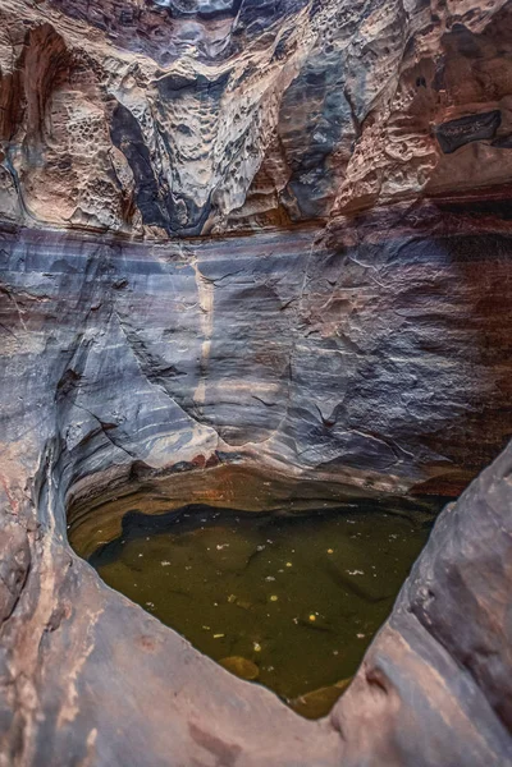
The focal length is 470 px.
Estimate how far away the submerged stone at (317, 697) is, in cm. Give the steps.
Edges: (288, 705), (351, 680)
Physical size ≈ 28.4 cm
Apparent size = √((351 − 288)² + (705 − 680)²) = 68 px
Depth = focal length × physical size / apparent size = 470 × 28.4 / 68 = 196.3 cm
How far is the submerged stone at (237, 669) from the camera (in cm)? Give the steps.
Edges: (219, 660), (258, 677)
Physical size ≈ 19.7 cm
Apparent size = √((258 − 219)² + (677 − 660)²) = 43 px
Depth = focal length × physical size / apparent size = 470 × 19.7 / 43 = 215.3 cm
